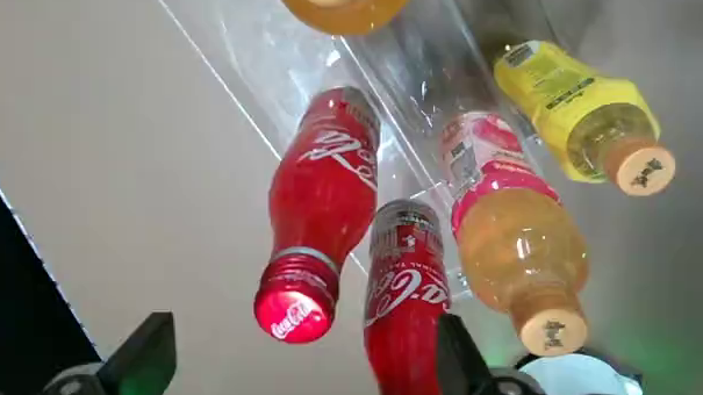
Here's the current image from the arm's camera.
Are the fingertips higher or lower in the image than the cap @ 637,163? lower
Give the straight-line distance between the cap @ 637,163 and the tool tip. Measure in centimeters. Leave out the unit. 19.5
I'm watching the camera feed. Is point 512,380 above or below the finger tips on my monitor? below
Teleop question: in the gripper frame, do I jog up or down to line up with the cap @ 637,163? up
